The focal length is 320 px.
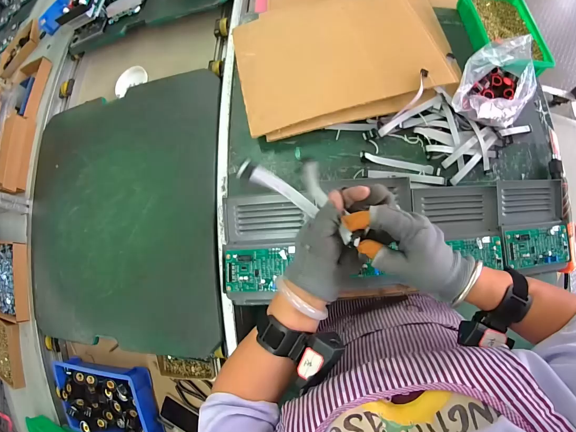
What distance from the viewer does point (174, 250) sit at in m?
0.601

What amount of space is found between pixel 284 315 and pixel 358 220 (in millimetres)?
125

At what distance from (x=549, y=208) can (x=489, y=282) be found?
0.328 meters

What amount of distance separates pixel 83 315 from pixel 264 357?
0.562 meters

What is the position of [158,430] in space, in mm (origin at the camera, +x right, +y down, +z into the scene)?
(-333, 495, 597)

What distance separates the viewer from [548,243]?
41.9 cm

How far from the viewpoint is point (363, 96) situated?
21.03 inches

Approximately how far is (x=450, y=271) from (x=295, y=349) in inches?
7.13

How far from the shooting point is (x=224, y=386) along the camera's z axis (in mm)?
332

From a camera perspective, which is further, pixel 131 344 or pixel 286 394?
pixel 131 344

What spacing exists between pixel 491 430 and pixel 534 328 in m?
0.166

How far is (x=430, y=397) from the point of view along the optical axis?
225mm

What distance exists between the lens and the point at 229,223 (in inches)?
21.24

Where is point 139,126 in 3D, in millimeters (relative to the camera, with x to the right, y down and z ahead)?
(-349, -202, 671)

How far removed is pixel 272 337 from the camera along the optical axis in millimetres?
327

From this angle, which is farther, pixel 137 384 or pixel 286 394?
pixel 137 384

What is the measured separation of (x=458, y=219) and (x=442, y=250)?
23.4 centimetres

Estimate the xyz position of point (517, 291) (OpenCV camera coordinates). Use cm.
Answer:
(23.8, 8.0, 27.0)

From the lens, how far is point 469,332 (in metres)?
0.290

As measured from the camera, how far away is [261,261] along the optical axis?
495mm
